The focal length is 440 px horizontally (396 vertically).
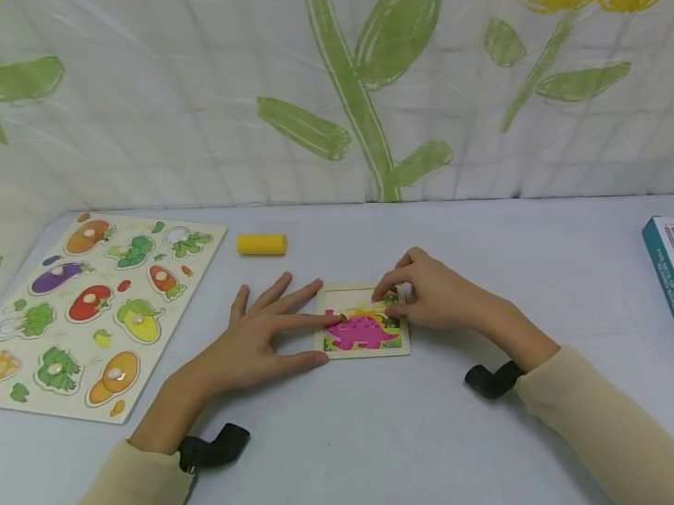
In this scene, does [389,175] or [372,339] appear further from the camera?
[389,175]

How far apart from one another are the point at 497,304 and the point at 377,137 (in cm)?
27.9

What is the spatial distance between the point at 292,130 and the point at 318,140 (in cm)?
3.2

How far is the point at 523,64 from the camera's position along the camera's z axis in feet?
1.510

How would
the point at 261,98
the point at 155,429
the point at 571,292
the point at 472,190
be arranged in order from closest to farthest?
the point at 155,429 < the point at 261,98 < the point at 571,292 < the point at 472,190

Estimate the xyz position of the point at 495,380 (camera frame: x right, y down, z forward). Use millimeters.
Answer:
(156, 140, 416)

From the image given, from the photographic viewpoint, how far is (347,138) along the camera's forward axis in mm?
545

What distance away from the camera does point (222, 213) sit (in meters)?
0.672

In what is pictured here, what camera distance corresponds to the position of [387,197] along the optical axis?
64.1cm

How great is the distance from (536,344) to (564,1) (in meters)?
0.361

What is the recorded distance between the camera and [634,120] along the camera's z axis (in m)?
0.489

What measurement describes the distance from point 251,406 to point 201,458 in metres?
0.069

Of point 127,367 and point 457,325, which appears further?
point 127,367

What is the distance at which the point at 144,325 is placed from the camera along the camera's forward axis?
54.8cm

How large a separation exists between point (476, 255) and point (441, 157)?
152mm

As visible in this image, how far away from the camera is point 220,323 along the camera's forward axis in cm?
54.7

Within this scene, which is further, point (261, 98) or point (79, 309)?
point (79, 309)

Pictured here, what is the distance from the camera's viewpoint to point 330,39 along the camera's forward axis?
448mm

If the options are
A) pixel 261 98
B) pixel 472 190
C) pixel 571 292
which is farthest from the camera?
pixel 472 190

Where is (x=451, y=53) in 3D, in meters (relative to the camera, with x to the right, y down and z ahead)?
(0.115, -0.222, 0.430)

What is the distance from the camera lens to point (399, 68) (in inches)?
18.19

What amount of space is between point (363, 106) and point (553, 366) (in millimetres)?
377

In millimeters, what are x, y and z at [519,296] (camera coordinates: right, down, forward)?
(246, 66, 567)
